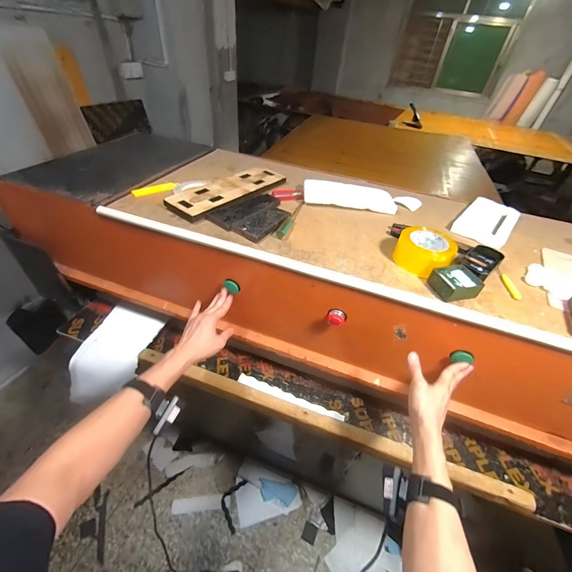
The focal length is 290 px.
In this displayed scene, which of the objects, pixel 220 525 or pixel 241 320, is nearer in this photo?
pixel 241 320

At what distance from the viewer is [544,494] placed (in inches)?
25.89

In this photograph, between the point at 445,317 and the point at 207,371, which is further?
the point at 207,371

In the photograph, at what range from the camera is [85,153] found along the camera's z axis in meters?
0.923

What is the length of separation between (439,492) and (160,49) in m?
2.903

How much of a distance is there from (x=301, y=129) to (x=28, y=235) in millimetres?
2215

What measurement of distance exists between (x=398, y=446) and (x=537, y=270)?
1.685 feet

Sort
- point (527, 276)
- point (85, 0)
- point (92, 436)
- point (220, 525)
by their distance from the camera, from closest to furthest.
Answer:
point (92, 436) < point (527, 276) < point (220, 525) < point (85, 0)

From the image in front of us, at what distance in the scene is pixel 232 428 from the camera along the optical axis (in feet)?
5.102

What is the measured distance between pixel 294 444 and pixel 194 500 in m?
0.552

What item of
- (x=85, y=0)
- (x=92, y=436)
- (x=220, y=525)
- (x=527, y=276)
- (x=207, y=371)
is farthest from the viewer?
(x=85, y=0)

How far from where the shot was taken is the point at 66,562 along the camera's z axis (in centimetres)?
117.6

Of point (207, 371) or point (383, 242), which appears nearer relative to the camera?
point (383, 242)

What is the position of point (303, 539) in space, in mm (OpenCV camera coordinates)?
(79, 1151, 1294)

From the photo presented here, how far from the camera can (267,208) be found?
0.739m

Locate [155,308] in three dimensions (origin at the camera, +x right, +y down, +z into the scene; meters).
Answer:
(-0.381, 0.065, 0.833)

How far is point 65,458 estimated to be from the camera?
0.364m

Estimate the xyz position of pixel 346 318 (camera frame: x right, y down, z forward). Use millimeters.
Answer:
(135, 73, 634)

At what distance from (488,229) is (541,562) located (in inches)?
56.21

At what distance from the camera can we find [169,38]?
6.748 ft

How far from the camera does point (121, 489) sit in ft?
4.467

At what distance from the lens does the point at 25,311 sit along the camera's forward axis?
6.382ft

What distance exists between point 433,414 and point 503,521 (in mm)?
1384
